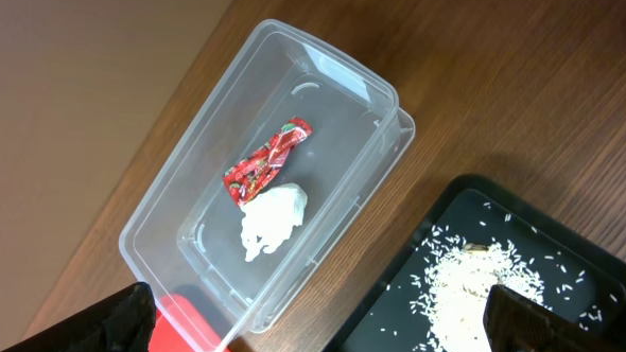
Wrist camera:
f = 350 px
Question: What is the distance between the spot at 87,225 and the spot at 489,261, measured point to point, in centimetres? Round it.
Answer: 59 centimetres

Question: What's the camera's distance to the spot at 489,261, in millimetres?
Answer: 342 millimetres

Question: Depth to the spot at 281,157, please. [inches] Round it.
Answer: 17 inches

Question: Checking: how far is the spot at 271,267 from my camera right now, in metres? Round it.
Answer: 0.43 metres

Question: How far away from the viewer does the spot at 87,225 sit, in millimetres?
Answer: 564 millimetres

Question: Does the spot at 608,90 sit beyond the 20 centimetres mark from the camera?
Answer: Yes

